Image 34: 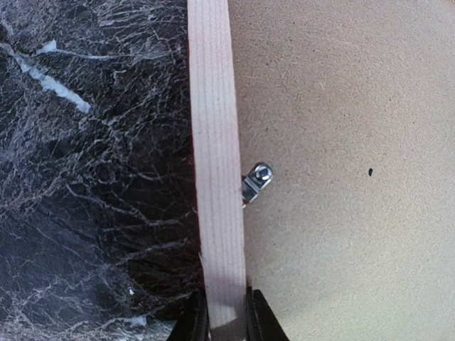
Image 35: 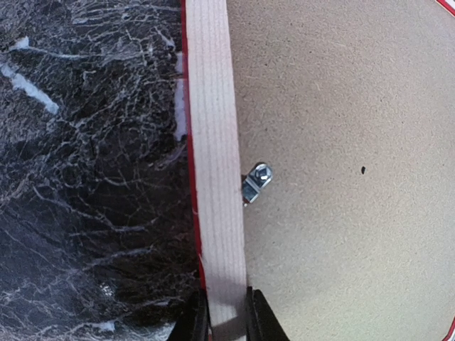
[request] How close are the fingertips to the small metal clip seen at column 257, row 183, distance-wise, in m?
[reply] 0.051 meters
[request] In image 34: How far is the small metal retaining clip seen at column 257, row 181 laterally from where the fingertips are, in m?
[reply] right 0.012 meters
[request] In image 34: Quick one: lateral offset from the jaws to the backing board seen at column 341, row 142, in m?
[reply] right 0.050 meters
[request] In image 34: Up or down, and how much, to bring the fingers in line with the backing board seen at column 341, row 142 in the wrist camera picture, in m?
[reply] up 0.059 meters
